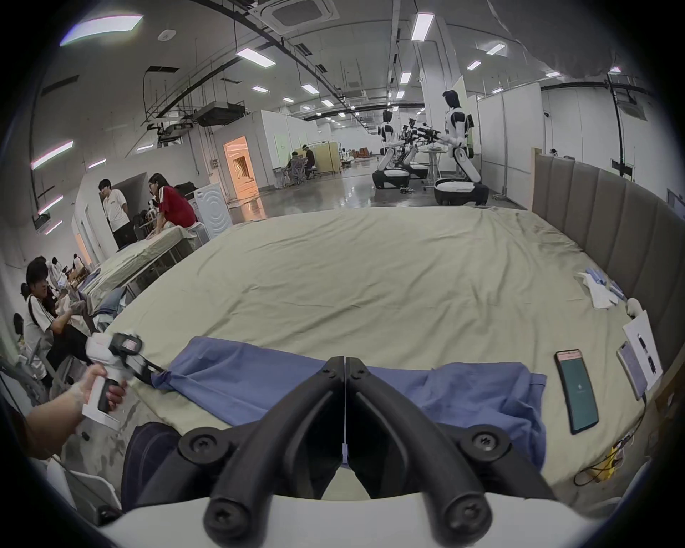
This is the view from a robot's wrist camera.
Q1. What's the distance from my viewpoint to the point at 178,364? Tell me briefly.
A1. The estimated depth of the point at 178,364 from the camera is 31.0 cm.

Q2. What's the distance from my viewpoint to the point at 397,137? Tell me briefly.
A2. The estimated depth of the point at 397,137 from the camera is 315.2 cm.

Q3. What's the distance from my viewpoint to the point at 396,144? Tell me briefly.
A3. The estimated depth of the point at 396,144 from the camera is 314.1 cm.

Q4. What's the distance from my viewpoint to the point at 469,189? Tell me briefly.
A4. The estimated depth of the point at 469,189 from the camera is 201.1 cm.

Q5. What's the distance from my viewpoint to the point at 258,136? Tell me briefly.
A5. The estimated depth of the point at 258,136 from the camera is 580.2 cm.

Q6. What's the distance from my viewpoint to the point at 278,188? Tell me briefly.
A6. The estimated depth of the point at 278,188 from the camera is 687.2 cm.

